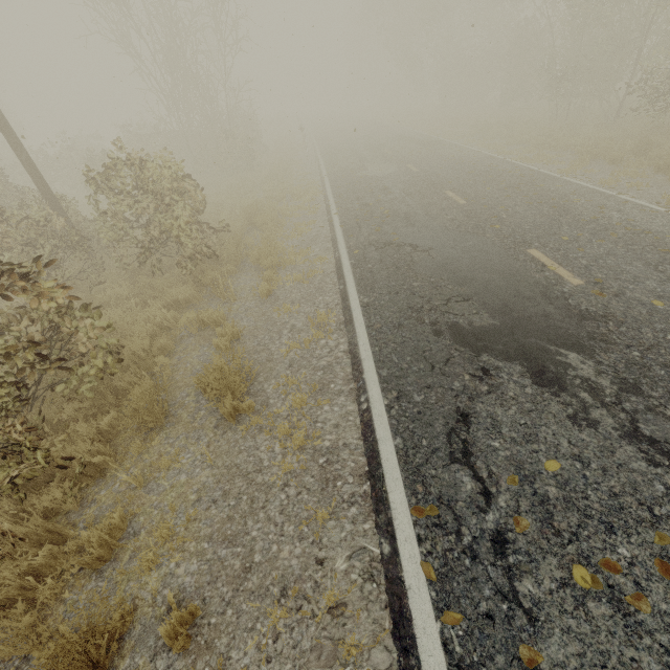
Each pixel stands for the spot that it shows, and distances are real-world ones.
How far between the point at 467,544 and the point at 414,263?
539 cm

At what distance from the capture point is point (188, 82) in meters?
18.5

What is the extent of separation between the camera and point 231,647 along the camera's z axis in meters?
2.66

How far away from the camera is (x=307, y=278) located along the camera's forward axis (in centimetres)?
775

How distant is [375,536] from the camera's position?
3104 millimetres

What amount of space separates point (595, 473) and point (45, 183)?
1278 centimetres

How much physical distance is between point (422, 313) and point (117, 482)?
16.0 ft

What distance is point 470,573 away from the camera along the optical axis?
2662mm

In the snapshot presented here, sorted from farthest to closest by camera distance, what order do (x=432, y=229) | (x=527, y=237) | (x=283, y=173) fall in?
(x=283, y=173)
(x=432, y=229)
(x=527, y=237)

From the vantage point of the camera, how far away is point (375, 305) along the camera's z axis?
239 inches

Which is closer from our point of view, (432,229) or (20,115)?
(432,229)

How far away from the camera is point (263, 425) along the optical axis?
14.5 ft

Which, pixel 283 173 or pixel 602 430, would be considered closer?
pixel 602 430

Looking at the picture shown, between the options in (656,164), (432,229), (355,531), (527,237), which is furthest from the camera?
(656,164)

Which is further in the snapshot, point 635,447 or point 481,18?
point 481,18

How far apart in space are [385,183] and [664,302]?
9.87 metres

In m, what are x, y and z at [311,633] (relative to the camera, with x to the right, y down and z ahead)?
(-0.19, 2.37, 2.65)

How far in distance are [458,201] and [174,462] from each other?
31.4ft

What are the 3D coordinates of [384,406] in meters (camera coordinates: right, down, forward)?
(0.62, 0.89, 4.18)

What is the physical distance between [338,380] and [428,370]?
1.27 metres

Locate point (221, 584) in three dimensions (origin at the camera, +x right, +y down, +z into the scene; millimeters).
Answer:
(-1024, 2252, 3021)

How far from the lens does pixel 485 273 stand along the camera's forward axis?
20.4 feet

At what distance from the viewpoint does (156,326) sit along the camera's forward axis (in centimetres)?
689
